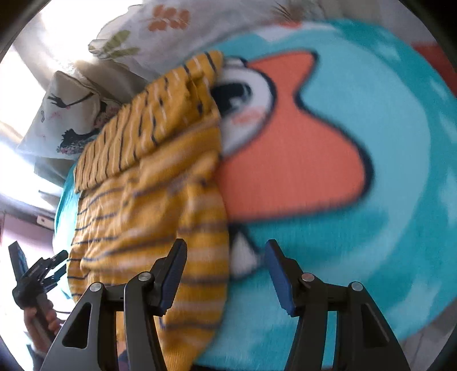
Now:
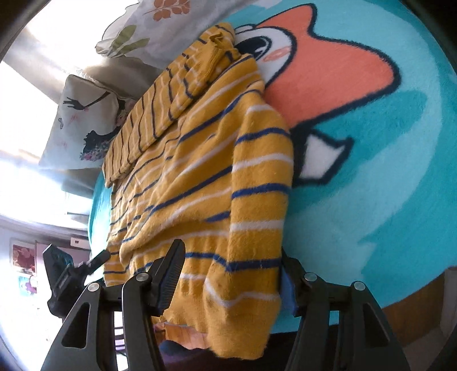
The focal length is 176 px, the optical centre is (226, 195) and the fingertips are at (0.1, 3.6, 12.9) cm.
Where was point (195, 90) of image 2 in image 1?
[160, 137]
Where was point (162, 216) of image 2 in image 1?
[114, 260]
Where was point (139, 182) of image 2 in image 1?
[102, 206]
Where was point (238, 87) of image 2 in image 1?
[191, 162]
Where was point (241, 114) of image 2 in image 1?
[183, 199]
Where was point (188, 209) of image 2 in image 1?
[134, 266]
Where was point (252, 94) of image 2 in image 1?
[194, 184]
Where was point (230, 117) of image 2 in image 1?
[173, 197]
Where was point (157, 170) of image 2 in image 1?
[117, 204]
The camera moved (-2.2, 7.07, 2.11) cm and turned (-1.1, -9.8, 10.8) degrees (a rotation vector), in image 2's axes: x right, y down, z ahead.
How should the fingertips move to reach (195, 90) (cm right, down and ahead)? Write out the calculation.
Match in image 1: (160, 137)
Lens distortion: too large to triangulate
Estimated depth ≈ 19.4 cm
Right of the camera ≈ -3.9 cm
Down from the camera ≈ -13.4 cm
From the fingertips = (right, down, depth) - fingertips = (-3.9, -13.4, 19.4) - (0.1, 3.6, 12.9) = (-4.0, -17.0, 6.5) cm
Is that point where the fingertips would close? no
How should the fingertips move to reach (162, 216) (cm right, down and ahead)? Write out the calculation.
Match in image 1: (114, 260)
Lens distortion: too large to triangulate
Estimated depth ≈ 15.7 cm
Right of the camera ≈ -5.9 cm
Down from the camera ≈ 2.0 cm
From the fingertips = (right, down, depth) - fingertips = (-5.9, 2.0, 15.7) - (0.1, 3.6, 12.9) = (-6.0, -1.6, 2.8) cm
Is that point where the fingertips would close? no
